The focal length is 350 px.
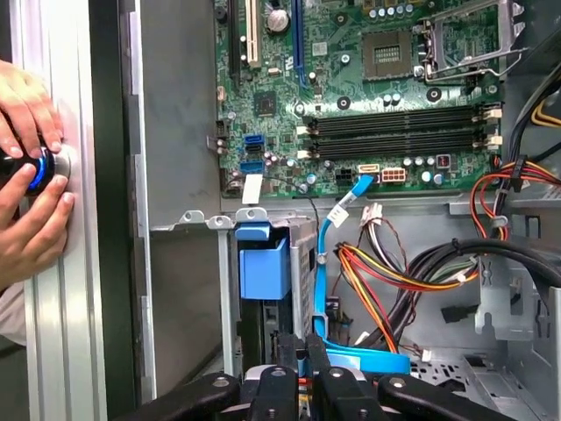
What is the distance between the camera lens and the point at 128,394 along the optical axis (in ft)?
0.602

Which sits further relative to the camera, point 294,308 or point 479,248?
point 479,248

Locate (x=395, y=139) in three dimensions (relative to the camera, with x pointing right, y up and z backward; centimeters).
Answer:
(9.8, 6.4, -29.3)

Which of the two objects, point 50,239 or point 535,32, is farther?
point 50,239

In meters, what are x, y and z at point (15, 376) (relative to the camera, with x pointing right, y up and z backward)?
(-1.059, -0.645, -1.370)

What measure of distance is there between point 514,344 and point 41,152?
0.490 metres

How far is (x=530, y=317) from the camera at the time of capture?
24.0 centimetres

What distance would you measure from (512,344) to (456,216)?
0.364ft

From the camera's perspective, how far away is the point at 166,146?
0.256 meters

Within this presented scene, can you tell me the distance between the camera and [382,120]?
0.969 feet

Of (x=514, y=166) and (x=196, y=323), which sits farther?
(x=196, y=323)

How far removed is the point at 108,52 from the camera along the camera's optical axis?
18.0cm

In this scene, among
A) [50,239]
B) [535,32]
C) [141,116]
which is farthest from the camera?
[50,239]

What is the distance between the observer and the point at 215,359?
29.9 cm

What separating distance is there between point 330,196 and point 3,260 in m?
0.351

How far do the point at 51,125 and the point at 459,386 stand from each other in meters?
0.467

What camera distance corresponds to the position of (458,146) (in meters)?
0.282

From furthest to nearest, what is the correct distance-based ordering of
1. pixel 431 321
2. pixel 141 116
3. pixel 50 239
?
pixel 50 239 → pixel 431 321 → pixel 141 116

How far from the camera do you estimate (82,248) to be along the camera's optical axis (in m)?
0.397

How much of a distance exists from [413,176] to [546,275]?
127 millimetres

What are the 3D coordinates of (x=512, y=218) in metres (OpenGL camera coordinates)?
(0.182, -0.003, -0.269)

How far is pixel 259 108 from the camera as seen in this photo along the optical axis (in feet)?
1.065

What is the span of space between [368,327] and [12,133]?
1.339ft
